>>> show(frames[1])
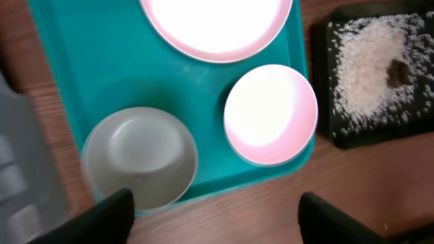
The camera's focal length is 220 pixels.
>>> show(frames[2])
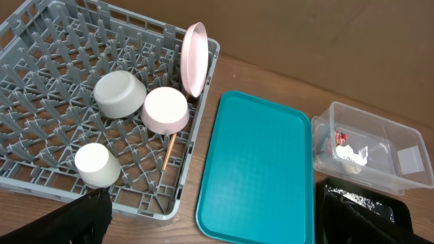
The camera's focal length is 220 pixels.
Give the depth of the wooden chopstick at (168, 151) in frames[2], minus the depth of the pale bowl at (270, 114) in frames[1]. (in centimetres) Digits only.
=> 22.9
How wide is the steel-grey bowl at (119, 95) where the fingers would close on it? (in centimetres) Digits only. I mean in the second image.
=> 10.6
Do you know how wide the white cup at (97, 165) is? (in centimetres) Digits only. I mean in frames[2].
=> 7.0
